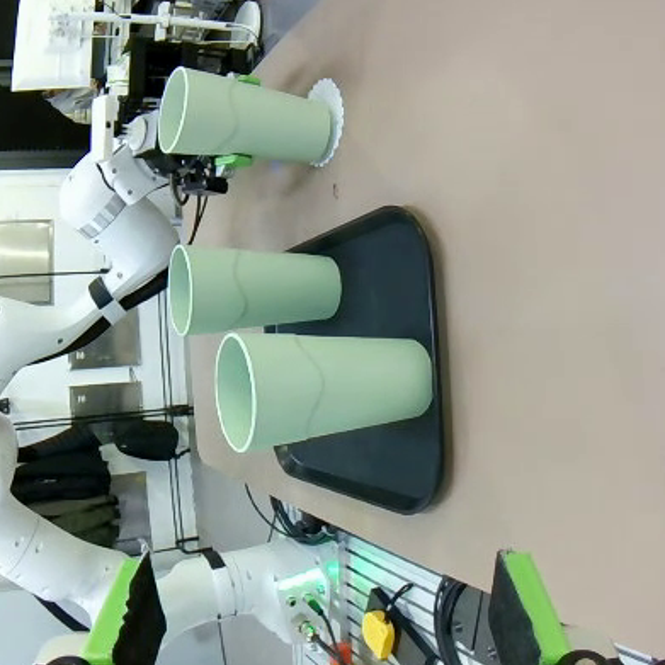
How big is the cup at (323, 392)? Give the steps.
Physical span ~ 17.1 cm
Edge pixels: (216, 392), (432, 392)
Span in pixels = 432 - 216 = 216 px
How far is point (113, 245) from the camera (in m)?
0.751
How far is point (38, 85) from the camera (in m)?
2.559
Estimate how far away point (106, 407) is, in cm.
404.9
